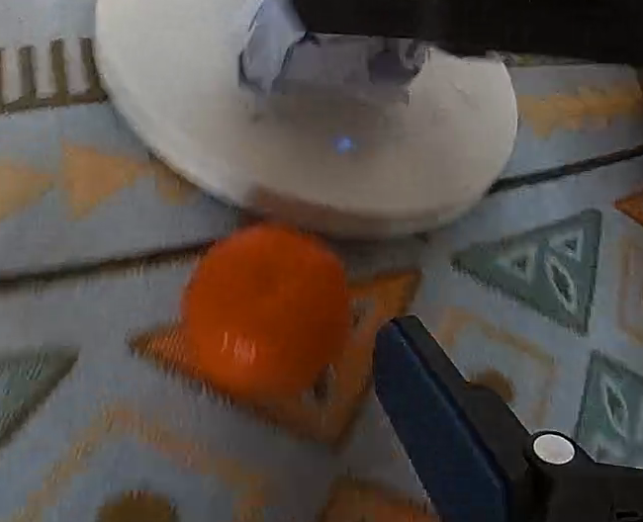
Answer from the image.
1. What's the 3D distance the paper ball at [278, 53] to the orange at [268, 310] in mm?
70 millimetres.
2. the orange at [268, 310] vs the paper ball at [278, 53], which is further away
The paper ball.
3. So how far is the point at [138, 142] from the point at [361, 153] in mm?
64 millimetres.
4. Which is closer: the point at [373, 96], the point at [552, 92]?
The point at [373, 96].
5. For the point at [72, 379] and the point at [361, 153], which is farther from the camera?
The point at [361, 153].
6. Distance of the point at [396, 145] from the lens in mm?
179 millimetres.
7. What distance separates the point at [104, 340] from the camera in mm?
134 millimetres.
